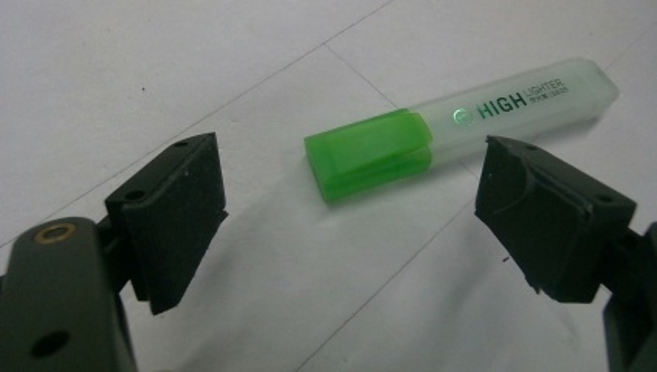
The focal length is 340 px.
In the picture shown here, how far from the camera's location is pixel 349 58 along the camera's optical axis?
0.149 m

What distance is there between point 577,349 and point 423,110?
90 millimetres

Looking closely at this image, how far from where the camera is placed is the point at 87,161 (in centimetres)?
12.8

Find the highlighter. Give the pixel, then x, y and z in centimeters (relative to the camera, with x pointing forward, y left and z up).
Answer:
[457,132], at (11.9, -4.6, 1.9)

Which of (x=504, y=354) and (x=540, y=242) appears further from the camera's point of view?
(x=504, y=354)

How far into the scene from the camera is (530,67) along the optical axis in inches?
5.81

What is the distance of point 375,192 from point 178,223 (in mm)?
70

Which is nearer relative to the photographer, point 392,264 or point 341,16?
point 392,264

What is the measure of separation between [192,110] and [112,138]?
0.033 meters

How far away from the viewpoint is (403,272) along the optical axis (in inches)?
4.44

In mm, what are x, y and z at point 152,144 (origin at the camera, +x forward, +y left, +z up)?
(132, 69, 16)

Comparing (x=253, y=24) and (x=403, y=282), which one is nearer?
(x=403, y=282)

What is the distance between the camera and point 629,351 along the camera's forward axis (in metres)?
0.058

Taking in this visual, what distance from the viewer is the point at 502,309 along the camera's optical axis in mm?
108

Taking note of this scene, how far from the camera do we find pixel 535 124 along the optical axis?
12.3cm

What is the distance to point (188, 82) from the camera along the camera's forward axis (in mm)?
144

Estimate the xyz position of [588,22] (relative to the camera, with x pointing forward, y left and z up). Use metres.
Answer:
(0.159, -0.124, 0.078)

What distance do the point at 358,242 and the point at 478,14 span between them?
0.127 meters
